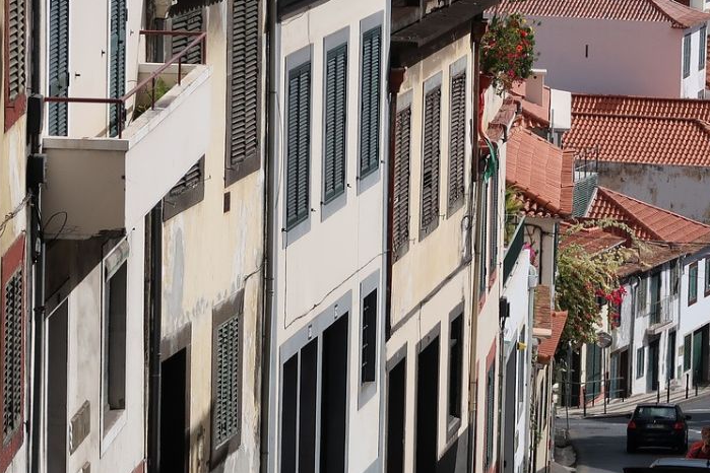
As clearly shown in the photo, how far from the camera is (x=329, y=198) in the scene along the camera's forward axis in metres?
22.1

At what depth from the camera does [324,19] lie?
21.5 meters

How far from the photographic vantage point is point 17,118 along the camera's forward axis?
1383 cm

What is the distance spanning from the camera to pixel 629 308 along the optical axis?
7037 cm

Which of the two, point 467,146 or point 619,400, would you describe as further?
point 619,400

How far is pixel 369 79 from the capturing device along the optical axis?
77.2ft

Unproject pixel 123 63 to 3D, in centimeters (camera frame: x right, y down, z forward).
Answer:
(-173, -130, 1627)

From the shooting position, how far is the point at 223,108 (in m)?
18.5

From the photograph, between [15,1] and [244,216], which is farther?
[244,216]

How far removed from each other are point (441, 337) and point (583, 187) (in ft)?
122

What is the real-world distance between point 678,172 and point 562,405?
40.8ft

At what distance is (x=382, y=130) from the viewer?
2414cm

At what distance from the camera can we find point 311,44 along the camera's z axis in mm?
21053

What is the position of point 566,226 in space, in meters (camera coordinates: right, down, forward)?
(5.80, -0.26, 59.52)

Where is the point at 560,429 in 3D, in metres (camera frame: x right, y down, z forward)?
(5.88, 5.54, 62.16)

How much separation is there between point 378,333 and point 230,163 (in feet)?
20.0

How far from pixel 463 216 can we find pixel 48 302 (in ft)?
48.7

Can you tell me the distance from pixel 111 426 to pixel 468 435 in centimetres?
1436

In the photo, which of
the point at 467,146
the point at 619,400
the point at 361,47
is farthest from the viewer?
the point at 619,400

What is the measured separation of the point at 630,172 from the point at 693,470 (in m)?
67.9

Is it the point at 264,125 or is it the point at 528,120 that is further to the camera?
the point at 528,120

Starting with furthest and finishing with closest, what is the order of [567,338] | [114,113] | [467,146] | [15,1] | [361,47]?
[567,338] > [467,146] > [361,47] > [114,113] > [15,1]

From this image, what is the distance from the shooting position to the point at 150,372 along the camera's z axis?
17.0 meters
